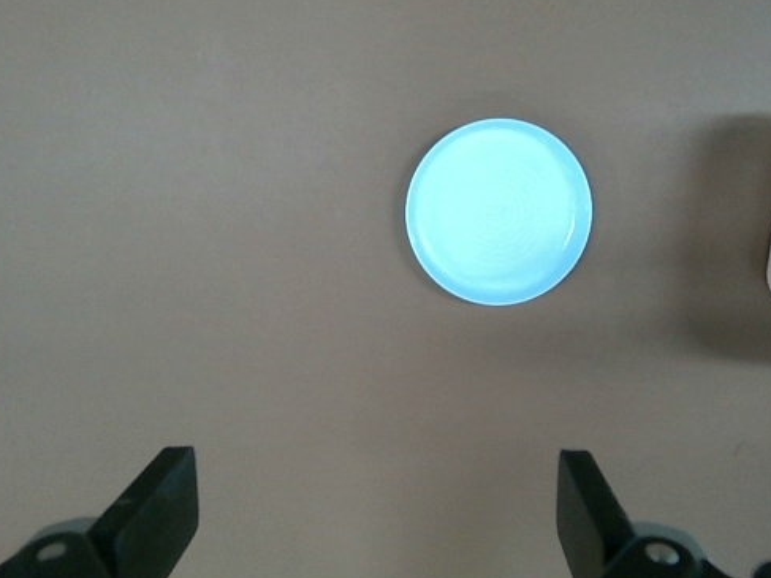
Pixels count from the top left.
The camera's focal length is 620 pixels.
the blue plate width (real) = 18.9 centimeters
